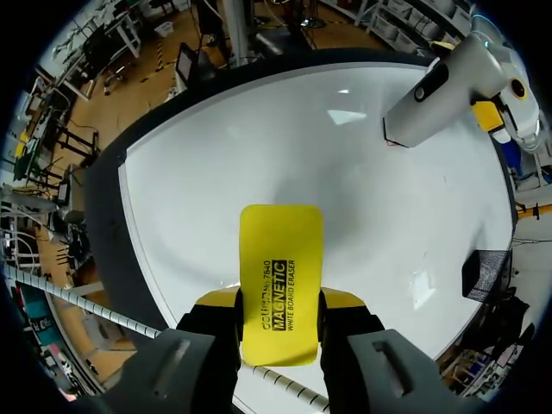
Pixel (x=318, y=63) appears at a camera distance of 0.21 m.
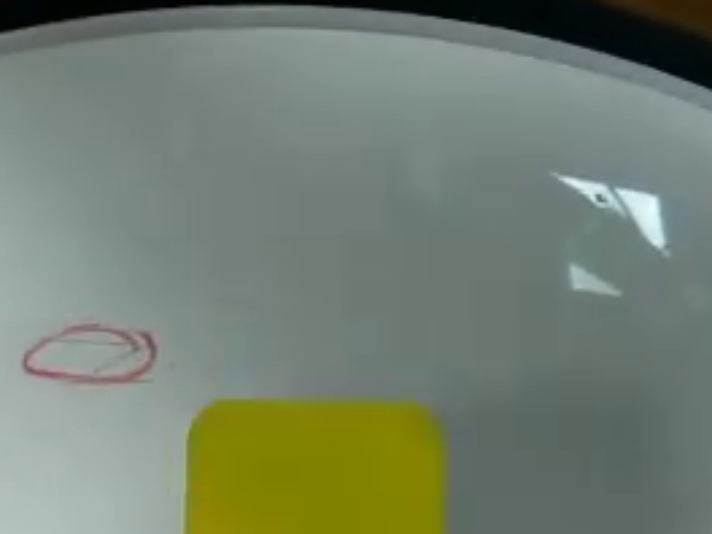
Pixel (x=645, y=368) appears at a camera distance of 0.17 m.
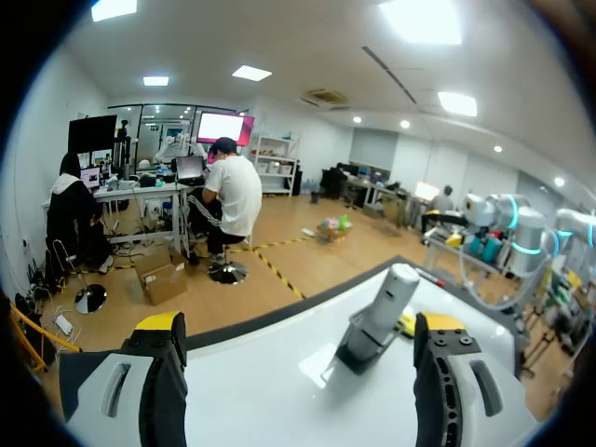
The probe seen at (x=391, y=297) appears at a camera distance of 0.23 m.
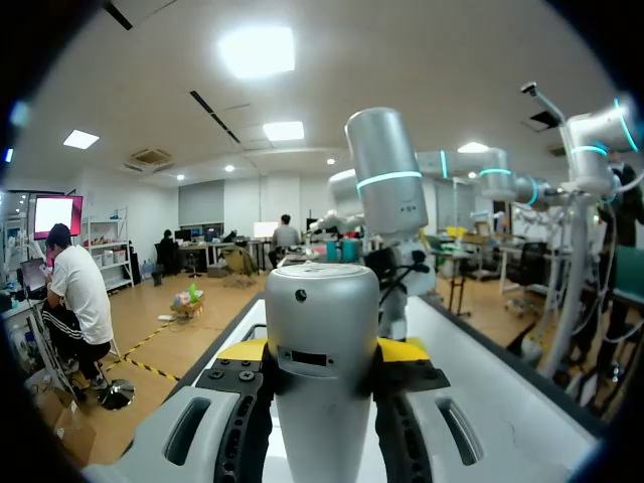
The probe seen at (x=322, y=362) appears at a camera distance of 0.07 m.
